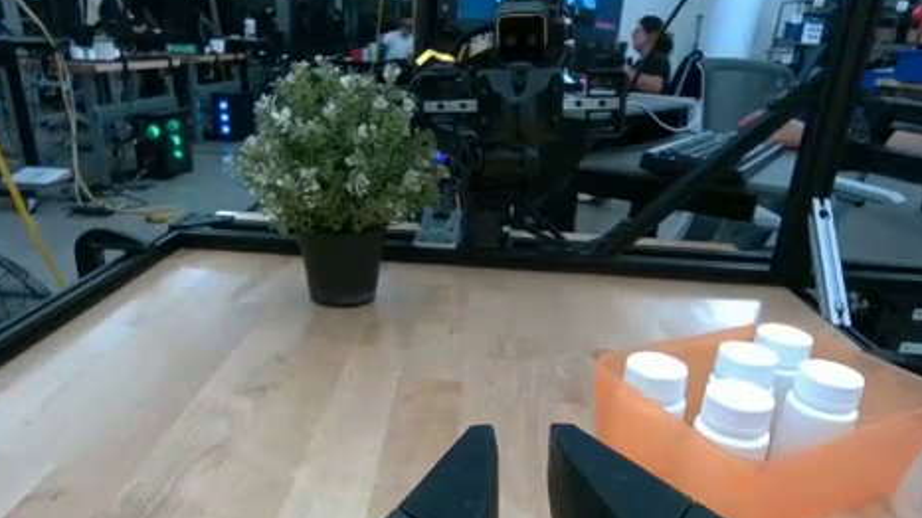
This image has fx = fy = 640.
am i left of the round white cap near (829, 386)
Yep.
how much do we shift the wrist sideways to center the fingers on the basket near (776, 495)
It comes to 149 mm to the right.
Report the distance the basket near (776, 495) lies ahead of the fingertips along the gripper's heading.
That'd be 178 mm.
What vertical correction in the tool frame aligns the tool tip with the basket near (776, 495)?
I'd say 131 mm down.
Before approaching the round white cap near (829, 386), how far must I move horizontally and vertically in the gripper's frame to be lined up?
Shift 199 mm to the right and 95 mm down.
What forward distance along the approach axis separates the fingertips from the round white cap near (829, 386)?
Estimated 232 mm.
